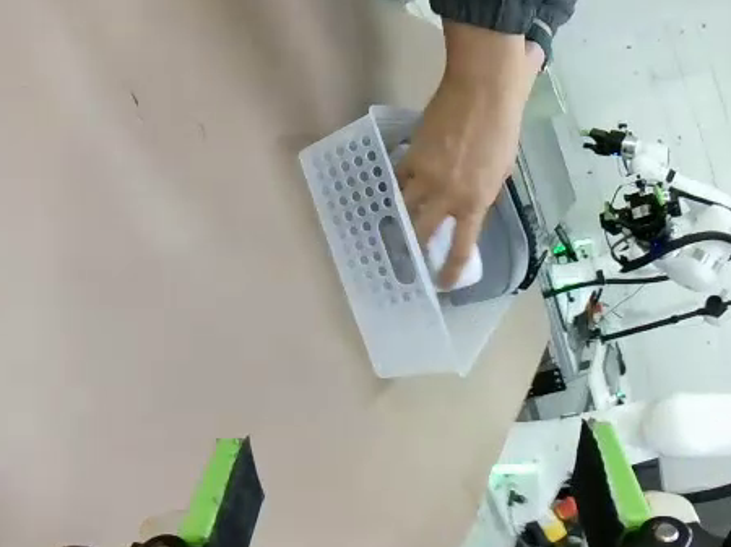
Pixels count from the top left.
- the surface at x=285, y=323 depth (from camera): 38.5 cm
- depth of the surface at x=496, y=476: 96.1 cm
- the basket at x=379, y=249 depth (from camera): 43.6 cm
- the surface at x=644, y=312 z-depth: 277.1 cm
